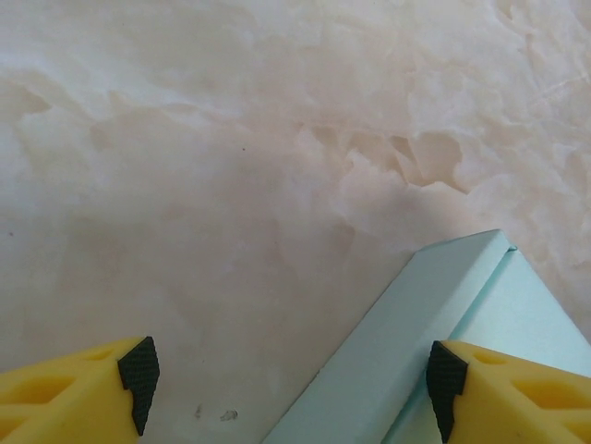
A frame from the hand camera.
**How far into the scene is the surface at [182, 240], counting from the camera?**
11.3 centimetres.

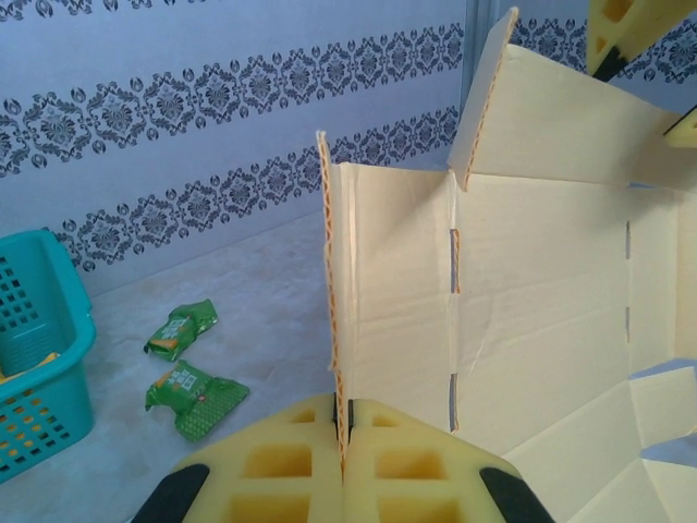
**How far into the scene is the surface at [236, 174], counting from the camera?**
58.3 centimetres.

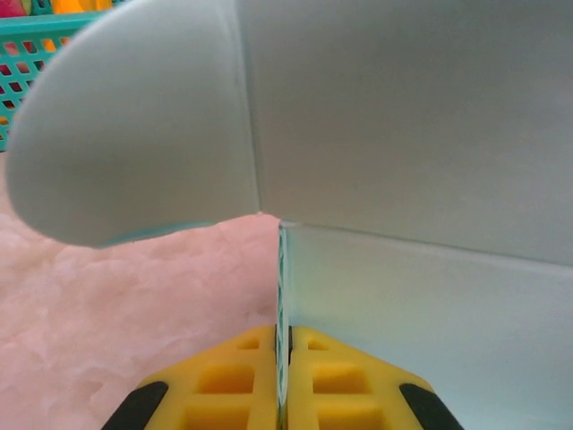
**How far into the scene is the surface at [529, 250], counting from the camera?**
6.8 centimetres.

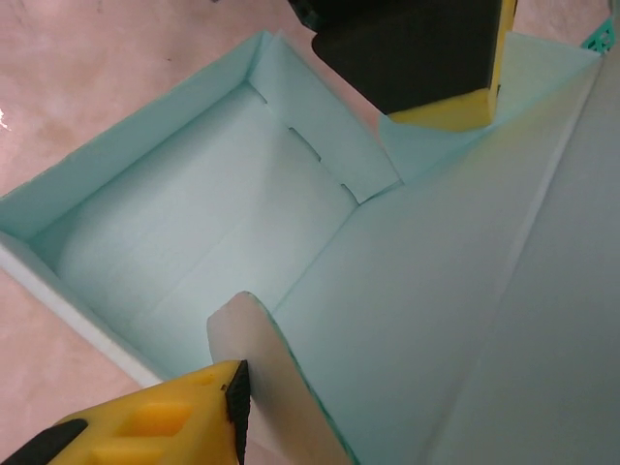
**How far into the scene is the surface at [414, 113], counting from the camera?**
13.1 centimetres.

